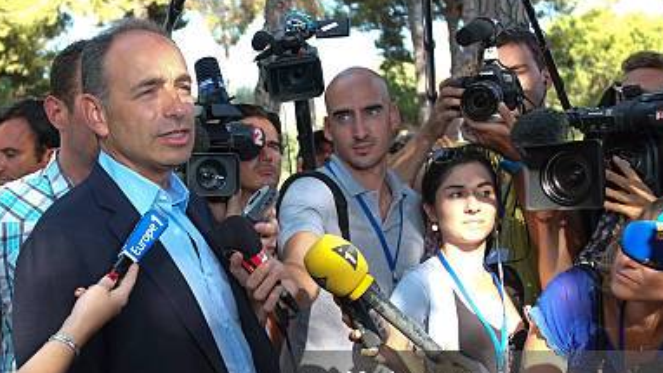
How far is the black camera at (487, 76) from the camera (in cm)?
357.0
